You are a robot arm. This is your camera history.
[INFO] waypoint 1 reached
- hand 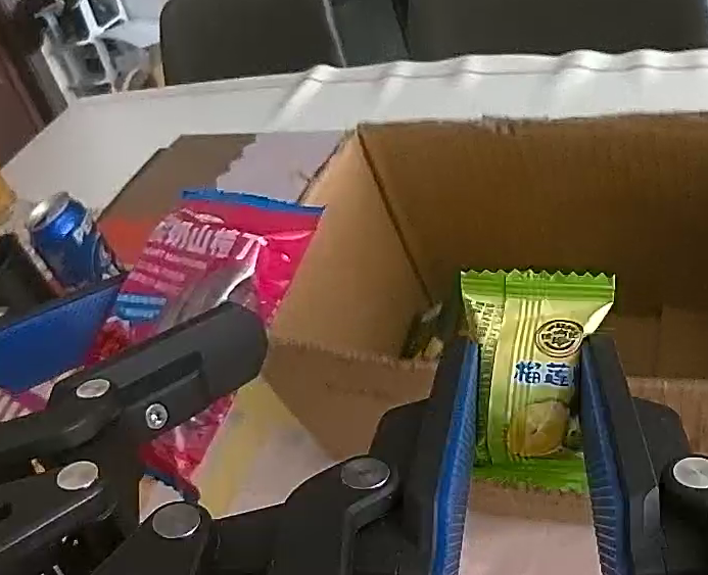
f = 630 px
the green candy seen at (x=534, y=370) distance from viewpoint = 11 centimetres
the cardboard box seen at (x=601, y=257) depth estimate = 33 centimetres
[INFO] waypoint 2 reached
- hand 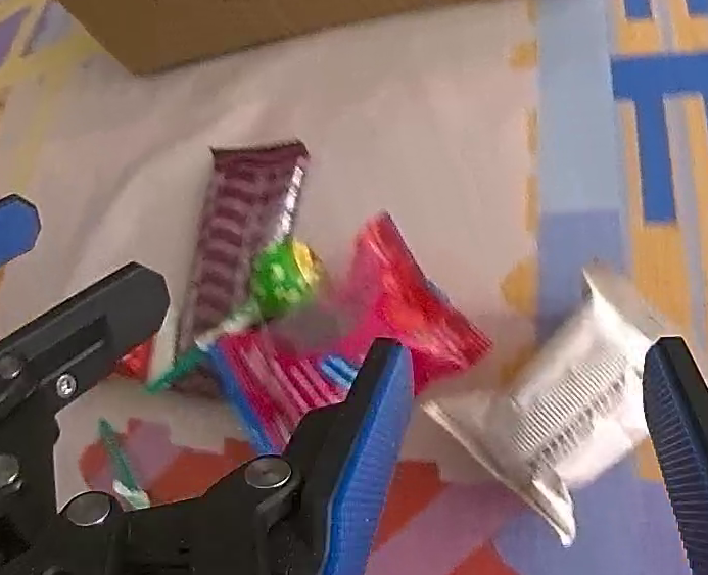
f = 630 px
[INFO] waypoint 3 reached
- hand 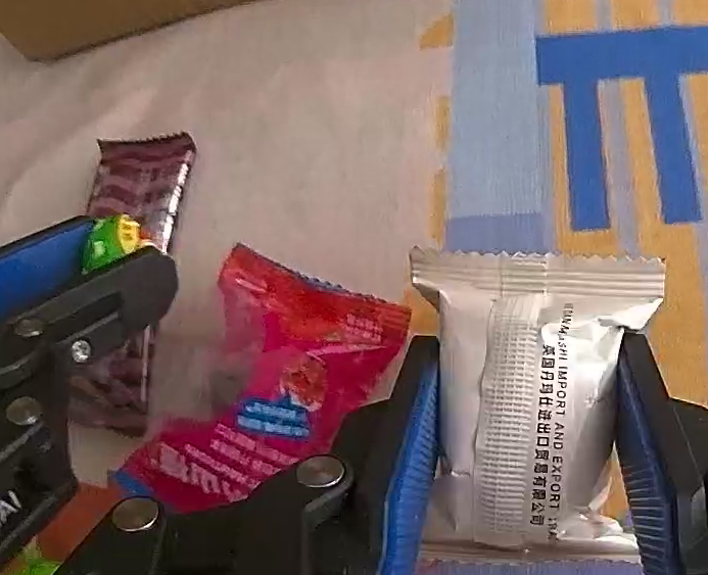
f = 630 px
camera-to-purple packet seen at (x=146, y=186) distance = 20 centimetres
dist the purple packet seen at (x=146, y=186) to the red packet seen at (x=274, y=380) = 9 centimetres
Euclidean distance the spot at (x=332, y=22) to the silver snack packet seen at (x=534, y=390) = 15 centimetres
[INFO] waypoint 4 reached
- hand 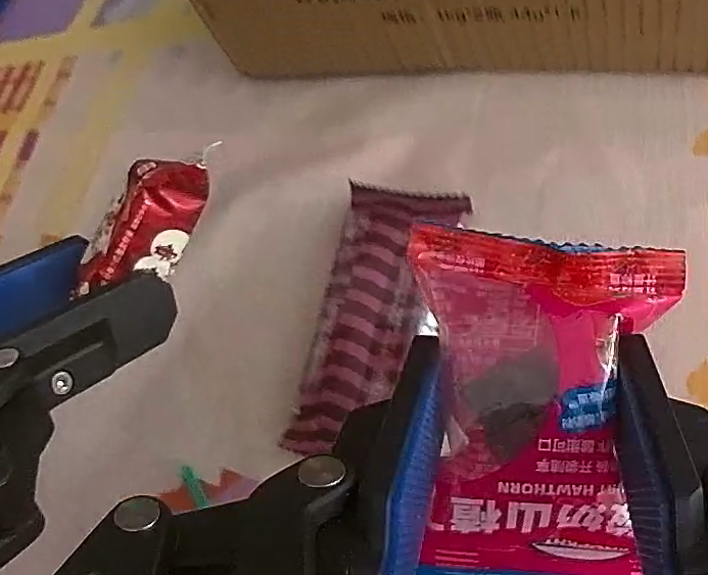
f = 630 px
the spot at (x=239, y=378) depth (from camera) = 22 centimetres
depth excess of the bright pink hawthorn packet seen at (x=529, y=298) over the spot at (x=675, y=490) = 4 centimetres
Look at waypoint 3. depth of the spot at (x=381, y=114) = 18 centimetres
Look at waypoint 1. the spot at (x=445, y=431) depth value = 9 centimetres
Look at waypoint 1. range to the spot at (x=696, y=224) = 29 centimetres
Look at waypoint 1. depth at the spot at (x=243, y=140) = 74 centimetres
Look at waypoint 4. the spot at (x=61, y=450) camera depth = 24 centimetres
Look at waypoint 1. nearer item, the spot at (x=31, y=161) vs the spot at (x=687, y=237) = the spot at (x=687, y=237)
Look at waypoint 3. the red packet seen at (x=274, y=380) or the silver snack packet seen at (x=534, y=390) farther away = the red packet
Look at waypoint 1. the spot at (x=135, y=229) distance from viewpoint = 68 centimetres
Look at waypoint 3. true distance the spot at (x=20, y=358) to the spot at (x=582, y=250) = 13 centimetres
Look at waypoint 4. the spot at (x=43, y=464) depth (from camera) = 25 centimetres
